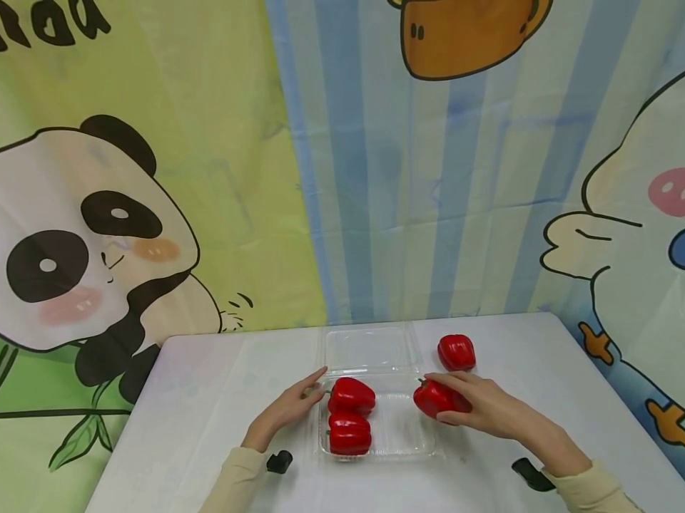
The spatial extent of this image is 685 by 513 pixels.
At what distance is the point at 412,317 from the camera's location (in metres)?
0.86

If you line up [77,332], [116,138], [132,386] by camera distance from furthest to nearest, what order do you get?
[132,386] > [77,332] > [116,138]

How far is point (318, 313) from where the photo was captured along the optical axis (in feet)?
2.73

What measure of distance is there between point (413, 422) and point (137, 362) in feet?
2.04

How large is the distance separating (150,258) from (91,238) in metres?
0.12

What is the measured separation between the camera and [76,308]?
57.2cm

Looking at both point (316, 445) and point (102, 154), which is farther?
point (316, 445)

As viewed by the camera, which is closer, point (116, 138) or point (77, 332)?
point (116, 138)

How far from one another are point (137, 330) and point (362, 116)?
0.69 metres

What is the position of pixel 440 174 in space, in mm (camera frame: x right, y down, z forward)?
(170, -161, 602)

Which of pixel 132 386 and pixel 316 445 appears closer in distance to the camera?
pixel 316 445

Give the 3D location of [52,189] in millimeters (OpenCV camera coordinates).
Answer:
(-465, -119, 501)

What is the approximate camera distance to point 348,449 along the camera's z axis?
58.6 centimetres

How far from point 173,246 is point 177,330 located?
0.32 m

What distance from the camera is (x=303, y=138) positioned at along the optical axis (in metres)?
0.54

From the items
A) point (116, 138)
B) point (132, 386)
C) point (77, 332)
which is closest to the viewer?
point (116, 138)

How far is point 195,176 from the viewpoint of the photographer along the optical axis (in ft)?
1.87

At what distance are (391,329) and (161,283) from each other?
0.56m

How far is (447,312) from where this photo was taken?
864mm

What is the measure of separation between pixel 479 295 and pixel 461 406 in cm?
35.8

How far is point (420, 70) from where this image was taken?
483 millimetres

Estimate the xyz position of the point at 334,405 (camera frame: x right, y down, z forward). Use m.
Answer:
(-0.017, 0.323, 0.651)

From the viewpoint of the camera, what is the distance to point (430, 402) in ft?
1.86
